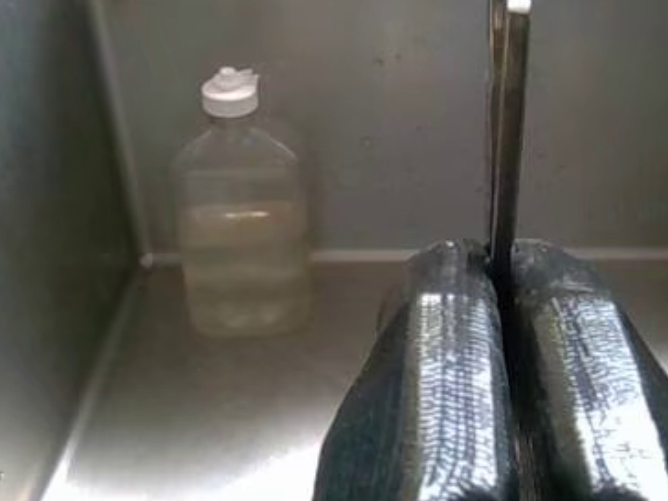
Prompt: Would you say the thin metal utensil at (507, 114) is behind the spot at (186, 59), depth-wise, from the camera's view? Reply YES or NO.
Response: NO

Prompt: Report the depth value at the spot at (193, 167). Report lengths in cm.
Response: 41.8 cm

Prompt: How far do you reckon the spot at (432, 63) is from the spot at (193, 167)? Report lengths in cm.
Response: 15.9 cm

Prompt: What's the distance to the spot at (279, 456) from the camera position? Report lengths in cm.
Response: 41.0 cm

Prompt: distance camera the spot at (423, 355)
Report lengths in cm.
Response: 6.5 cm

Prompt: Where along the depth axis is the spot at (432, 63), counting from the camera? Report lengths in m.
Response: 0.449 m

